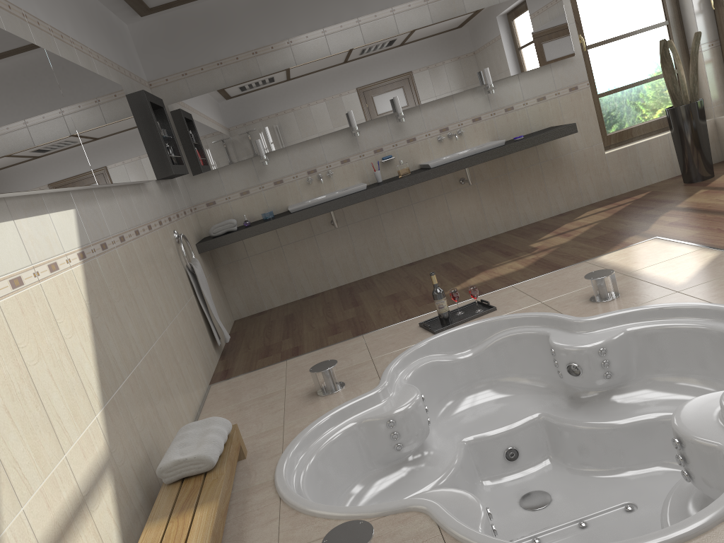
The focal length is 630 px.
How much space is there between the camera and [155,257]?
365cm

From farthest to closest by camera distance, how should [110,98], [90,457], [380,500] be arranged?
[110,98], [380,500], [90,457]

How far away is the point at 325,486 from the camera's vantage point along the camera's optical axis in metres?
2.68

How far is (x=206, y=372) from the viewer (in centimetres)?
397

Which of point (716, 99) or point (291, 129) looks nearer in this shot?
point (291, 129)

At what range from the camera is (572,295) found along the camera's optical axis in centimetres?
345

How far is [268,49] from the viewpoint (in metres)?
5.22

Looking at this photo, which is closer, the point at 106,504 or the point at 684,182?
the point at 106,504

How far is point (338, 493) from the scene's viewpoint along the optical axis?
9.03 feet

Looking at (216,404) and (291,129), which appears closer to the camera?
(216,404)

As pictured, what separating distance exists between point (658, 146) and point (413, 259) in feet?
8.09

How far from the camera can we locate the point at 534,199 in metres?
5.67

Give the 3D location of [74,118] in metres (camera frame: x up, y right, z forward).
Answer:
(0.67, -1.26, 2.75)

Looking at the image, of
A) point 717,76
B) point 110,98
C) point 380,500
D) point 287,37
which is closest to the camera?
point 380,500

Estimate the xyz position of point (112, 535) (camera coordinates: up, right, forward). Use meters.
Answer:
(-0.86, -0.81, 2.04)

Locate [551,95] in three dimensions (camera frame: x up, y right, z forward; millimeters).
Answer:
(1550, 1675, 5532)

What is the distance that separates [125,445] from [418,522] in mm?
1171

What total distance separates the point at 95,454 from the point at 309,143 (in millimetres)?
3727

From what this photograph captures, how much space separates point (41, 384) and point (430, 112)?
4.24 metres

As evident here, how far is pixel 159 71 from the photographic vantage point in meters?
5.17

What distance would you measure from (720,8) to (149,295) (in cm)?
532

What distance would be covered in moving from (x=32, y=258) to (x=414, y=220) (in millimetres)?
3838

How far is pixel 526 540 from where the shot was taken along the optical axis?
265cm
